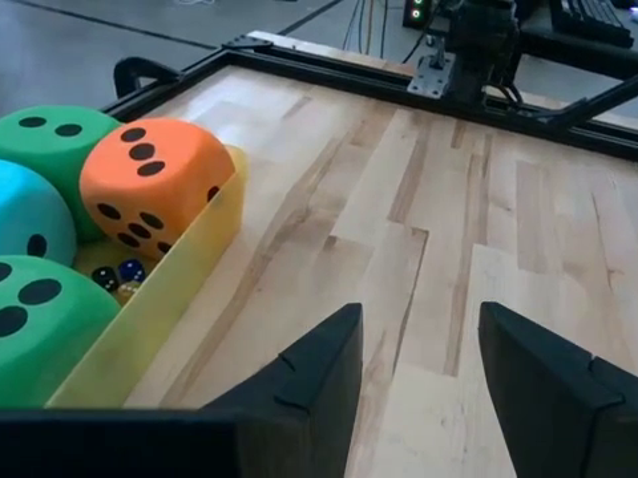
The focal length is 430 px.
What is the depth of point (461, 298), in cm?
36.0
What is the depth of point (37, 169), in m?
0.289
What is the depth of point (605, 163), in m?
0.593
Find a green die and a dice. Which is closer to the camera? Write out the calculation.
Green die: at (33, 311), depth ≈ 19.8 cm
Dice: at (158, 167), depth ≈ 28.8 cm
Compare the depths: 19.8 < 28.8
Answer: green die
